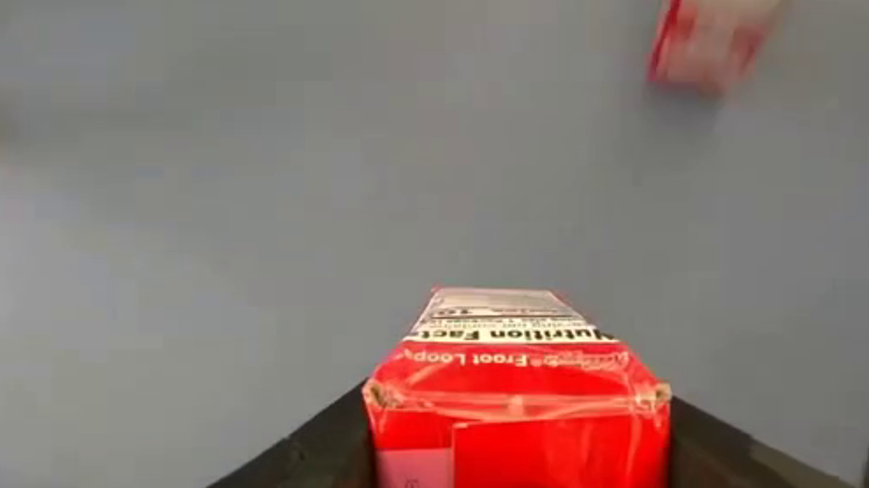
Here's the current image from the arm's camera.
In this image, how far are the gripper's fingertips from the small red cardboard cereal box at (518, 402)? 3.4 cm
